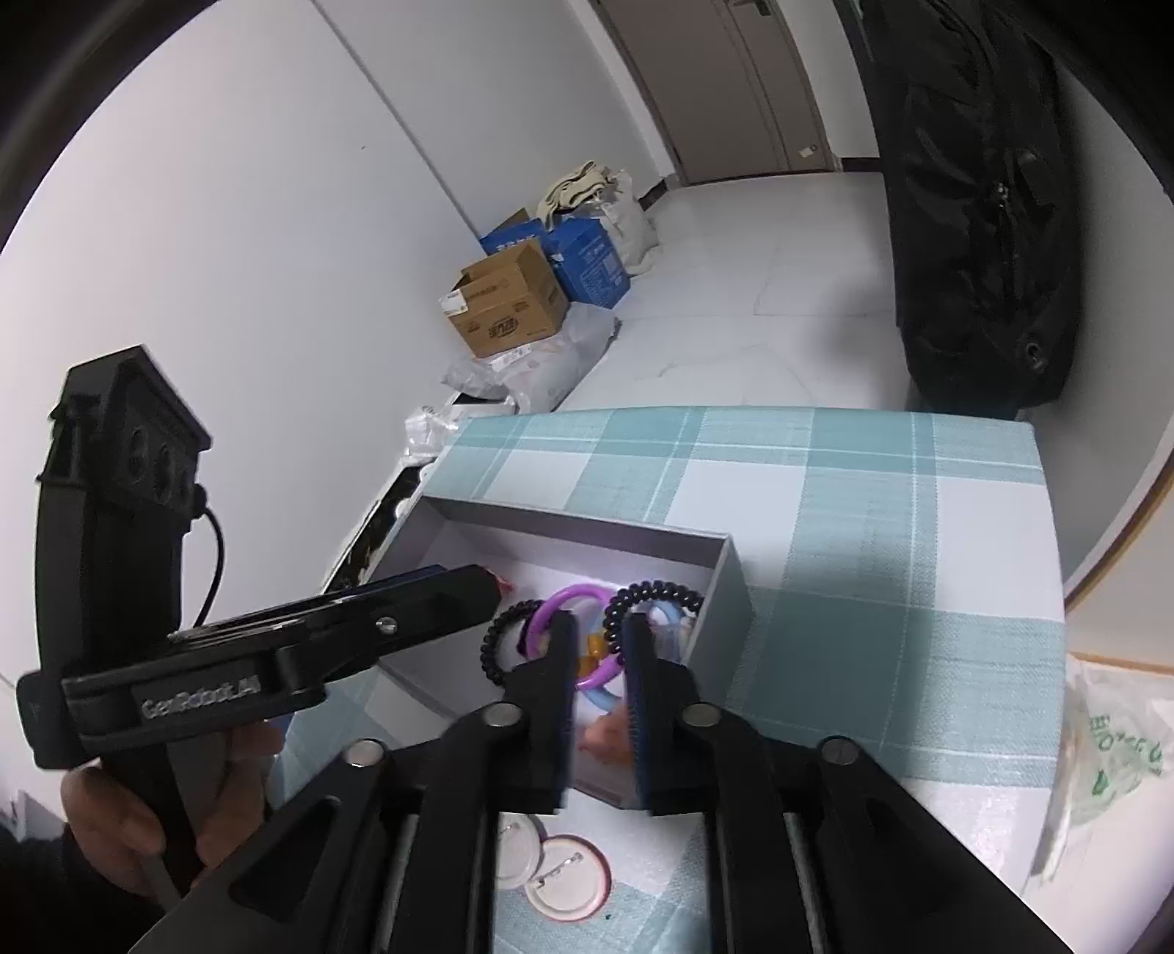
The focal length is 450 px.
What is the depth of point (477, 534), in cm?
26.0
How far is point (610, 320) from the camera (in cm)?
117.5
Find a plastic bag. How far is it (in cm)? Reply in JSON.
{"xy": [540, 372], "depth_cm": 105.0}
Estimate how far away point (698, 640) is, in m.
0.133
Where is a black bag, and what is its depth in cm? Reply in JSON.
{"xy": [968, 346], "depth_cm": 25.1}
